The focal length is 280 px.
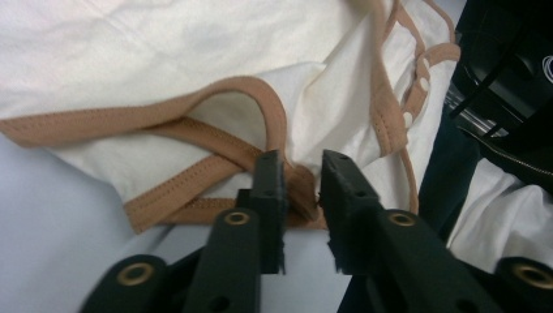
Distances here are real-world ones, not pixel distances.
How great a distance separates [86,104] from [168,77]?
0.038 m

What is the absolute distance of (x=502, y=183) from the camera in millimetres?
249

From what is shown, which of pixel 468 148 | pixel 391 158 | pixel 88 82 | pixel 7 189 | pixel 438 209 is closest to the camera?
pixel 7 189

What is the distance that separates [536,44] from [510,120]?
255 mm

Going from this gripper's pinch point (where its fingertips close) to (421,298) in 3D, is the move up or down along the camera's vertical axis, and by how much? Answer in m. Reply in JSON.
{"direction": "down", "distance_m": 0.017}

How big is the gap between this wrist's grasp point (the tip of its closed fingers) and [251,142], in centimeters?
2.4

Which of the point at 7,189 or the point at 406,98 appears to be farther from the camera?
the point at 406,98

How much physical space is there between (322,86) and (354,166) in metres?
0.069

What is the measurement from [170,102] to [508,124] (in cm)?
77.5

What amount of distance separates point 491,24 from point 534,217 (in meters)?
0.687

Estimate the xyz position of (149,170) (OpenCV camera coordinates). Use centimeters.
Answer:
(-5.3, 0.6, 11.7)

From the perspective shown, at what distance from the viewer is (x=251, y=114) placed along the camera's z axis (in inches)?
4.60

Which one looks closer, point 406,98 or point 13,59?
point 13,59

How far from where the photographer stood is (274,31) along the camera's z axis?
0.169m

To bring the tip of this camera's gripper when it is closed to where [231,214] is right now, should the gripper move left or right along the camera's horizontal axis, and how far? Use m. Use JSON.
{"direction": "left", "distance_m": 0.021}

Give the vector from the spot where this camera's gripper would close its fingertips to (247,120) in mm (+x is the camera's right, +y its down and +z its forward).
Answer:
(-22, -22, 3)

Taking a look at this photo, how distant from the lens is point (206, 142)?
0.402 feet

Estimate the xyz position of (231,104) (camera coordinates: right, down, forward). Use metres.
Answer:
(-0.018, -0.021, 0.115)

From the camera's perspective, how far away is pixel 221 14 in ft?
0.539

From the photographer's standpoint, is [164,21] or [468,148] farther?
[468,148]

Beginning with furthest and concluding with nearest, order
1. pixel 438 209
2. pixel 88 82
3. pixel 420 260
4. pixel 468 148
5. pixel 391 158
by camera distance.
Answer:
pixel 468 148 → pixel 438 209 → pixel 391 158 → pixel 88 82 → pixel 420 260

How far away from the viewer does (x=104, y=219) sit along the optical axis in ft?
0.357

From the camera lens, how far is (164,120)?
0.114 m

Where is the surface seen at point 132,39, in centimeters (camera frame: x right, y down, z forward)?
(-7.3, -5.9, 14.2)

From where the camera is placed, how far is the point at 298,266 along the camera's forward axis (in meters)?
0.122

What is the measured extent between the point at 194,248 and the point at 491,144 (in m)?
0.338

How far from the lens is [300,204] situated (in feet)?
0.346
